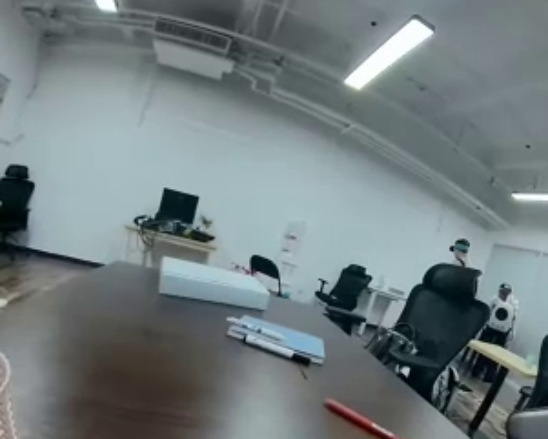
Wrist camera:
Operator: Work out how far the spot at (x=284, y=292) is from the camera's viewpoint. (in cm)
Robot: About 385.6 cm from the camera.
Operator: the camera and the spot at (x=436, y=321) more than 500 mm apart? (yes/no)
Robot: yes
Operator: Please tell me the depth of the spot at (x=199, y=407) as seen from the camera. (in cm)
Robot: It's roughly 26.9 cm from the lens.
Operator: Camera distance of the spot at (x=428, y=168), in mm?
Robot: About 4087 mm.
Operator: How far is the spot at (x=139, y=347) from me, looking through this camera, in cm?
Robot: Roughly 38.0 cm.
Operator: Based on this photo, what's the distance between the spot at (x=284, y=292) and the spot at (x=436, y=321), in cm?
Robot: Best guess: 284.1 cm.
